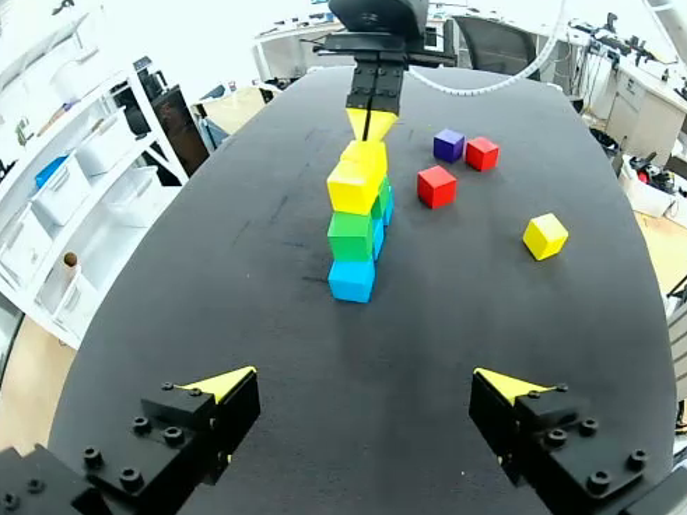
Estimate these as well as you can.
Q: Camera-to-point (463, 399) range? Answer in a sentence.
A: The z-distance from the camera to point (463, 399) is 7.2 inches.
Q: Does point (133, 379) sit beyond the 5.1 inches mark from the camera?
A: Yes
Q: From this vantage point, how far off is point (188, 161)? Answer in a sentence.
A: The depth of point (188, 161) is 70.1 inches.
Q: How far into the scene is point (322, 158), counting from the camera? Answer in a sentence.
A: The z-distance from the camera to point (322, 158) is 15.7 inches.
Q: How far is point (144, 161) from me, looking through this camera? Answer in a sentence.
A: The distance from the camera to point (144, 161) is 62.5 inches.
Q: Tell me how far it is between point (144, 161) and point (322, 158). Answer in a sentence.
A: The 3D distance between point (144, 161) and point (322, 158) comes to 72.8 inches.
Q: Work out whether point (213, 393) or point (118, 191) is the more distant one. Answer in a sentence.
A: Between point (213, 393) and point (118, 191), the one lying at greater depth is point (118, 191).
